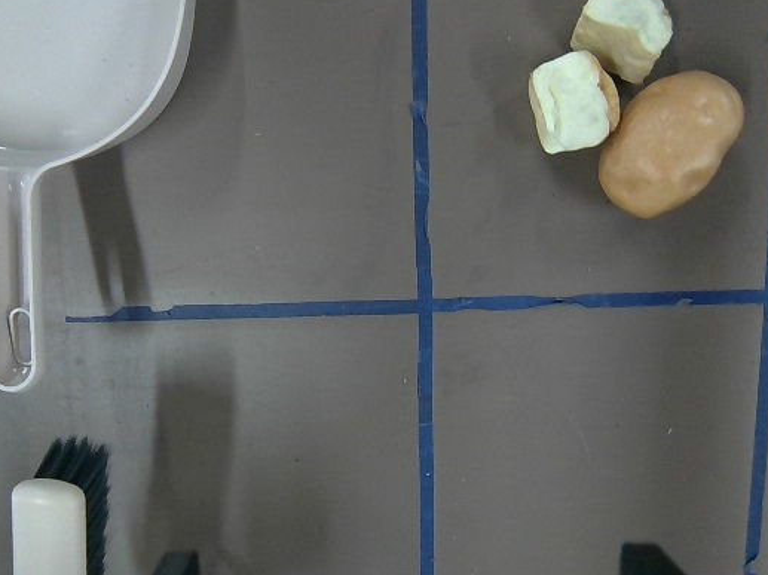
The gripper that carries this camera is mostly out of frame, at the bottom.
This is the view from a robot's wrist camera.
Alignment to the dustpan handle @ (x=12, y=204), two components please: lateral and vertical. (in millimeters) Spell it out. left by two hundred fifteen millimetres and up by ninety-five millimetres
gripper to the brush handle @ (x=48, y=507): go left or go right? left
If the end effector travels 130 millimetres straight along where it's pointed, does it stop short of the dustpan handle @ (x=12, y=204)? yes
